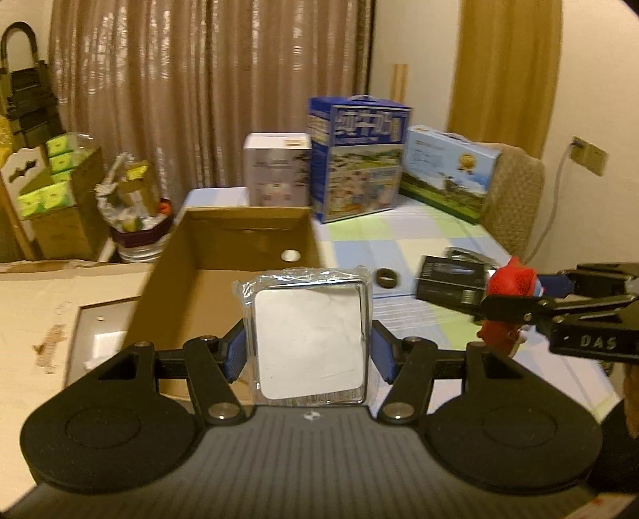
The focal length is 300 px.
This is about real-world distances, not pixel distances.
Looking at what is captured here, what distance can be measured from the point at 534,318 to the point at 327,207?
0.560 m

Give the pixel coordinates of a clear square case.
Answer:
(310, 335)

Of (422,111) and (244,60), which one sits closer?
(422,111)

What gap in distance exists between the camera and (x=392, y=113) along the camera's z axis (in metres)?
0.605

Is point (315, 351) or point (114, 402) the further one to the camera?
point (315, 351)

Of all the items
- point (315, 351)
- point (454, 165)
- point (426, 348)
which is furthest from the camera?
point (454, 165)

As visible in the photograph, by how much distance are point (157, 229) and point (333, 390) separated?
116.7cm

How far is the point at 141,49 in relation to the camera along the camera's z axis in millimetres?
1123

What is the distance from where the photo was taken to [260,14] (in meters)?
1.142

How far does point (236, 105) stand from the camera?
1442 millimetres

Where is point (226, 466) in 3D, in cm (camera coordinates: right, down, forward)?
(-1.6, 3.9, 4.3)

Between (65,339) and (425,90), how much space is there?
143.3 cm

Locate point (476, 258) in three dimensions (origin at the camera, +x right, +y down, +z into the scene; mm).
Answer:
(329, 12, 534)

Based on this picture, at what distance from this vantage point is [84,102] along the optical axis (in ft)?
3.928

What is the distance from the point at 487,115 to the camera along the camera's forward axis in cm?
78.4

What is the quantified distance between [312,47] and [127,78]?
3.343 feet

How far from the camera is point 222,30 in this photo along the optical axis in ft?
3.752

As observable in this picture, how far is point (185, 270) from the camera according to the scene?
1.504ft
